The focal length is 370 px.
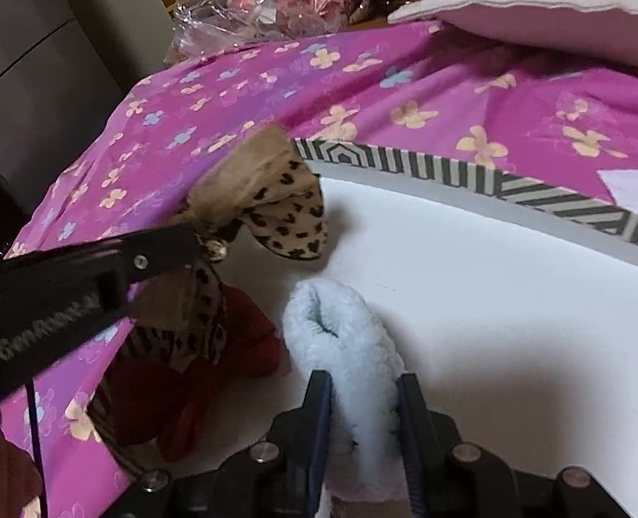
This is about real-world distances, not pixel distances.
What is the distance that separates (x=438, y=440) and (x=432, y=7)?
309 millimetres

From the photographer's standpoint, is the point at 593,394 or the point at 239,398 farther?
the point at 239,398

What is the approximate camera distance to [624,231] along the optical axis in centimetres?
13.7

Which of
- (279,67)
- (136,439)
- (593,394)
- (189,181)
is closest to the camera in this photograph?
(593,394)

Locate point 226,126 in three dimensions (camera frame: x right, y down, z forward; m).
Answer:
(-0.109, -0.154, 0.394)

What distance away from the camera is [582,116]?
0.742 feet

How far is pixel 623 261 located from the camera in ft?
0.482

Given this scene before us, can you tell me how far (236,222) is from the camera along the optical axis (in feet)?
0.565

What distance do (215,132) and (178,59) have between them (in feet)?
1.936

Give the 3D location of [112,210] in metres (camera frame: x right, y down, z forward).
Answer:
(-0.246, -0.061, 0.380)

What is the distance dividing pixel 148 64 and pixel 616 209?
1720 millimetres

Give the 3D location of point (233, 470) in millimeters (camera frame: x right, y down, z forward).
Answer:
(-19, 43, 65)

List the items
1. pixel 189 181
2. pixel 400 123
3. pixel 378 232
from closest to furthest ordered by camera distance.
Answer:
pixel 378 232, pixel 400 123, pixel 189 181

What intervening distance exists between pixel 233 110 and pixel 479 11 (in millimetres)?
300

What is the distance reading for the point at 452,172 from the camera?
0.191m

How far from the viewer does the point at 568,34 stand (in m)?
0.223

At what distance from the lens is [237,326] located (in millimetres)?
191

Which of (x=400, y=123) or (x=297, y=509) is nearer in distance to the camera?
(x=297, y=509)

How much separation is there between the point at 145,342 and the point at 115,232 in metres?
0.157

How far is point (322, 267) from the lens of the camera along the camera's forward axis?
0.705ft

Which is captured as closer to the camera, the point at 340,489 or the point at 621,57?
the point at 340,489

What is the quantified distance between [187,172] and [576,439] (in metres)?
0.336

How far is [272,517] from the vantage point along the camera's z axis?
59 millimetres
